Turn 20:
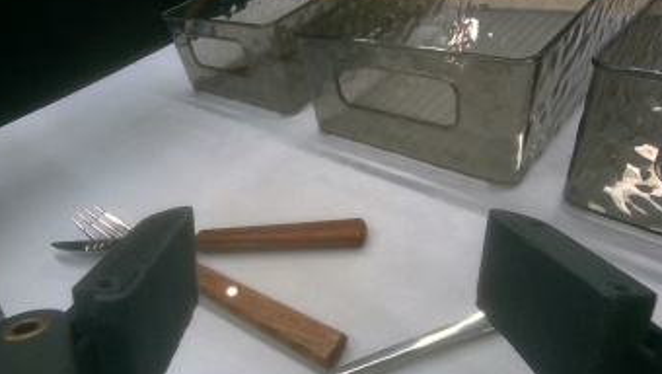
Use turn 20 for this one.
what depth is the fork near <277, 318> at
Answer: 19.0cm
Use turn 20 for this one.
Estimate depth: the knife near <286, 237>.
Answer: 23.1cm
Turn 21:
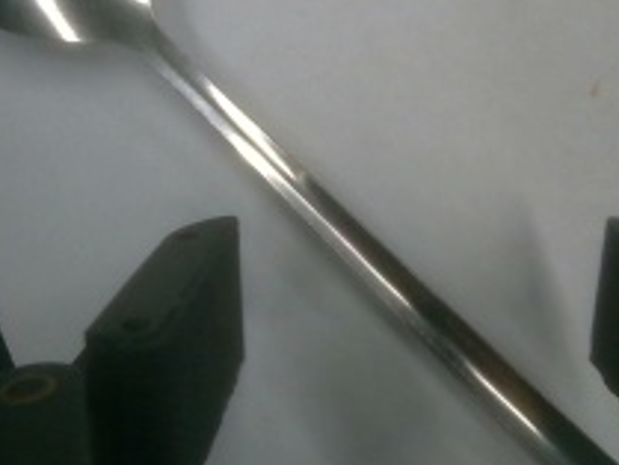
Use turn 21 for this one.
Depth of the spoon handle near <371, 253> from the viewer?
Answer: 11.8cm
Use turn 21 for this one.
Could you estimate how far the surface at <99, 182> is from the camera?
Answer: 11.8cm
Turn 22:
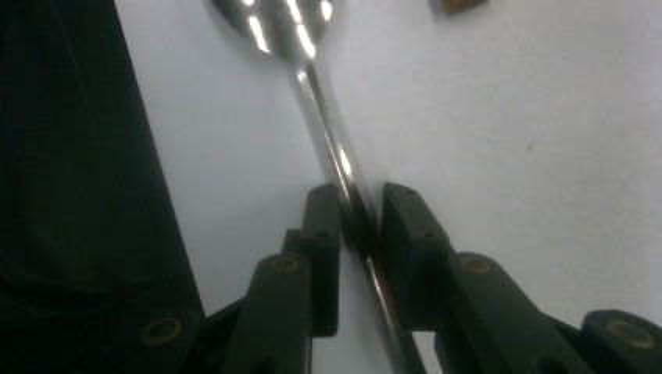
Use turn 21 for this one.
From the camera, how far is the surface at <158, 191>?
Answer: 11.8cm
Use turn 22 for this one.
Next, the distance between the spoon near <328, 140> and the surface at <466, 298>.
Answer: 6.4cm
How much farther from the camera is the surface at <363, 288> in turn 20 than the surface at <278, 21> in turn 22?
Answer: 10.9cm
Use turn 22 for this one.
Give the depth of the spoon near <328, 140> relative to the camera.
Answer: 10.7cm
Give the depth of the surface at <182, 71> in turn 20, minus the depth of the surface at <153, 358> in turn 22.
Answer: 42.7cm
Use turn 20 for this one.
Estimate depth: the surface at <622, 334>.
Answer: 6.8cm
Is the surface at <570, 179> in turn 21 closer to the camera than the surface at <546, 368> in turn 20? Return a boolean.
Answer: False
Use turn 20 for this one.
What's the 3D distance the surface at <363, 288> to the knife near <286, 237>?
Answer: 5.1cm
